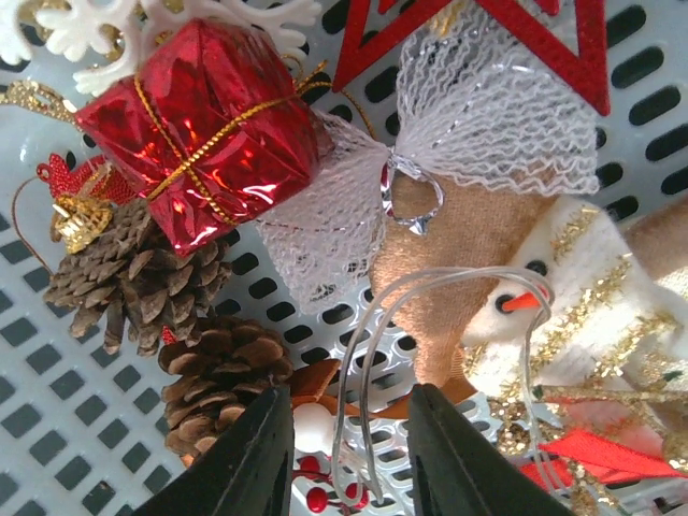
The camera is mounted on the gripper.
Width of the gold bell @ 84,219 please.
12 millimetres
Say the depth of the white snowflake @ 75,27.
81 millimetres
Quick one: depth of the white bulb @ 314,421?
134 millimetres
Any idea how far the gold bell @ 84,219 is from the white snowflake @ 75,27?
40 millimetres
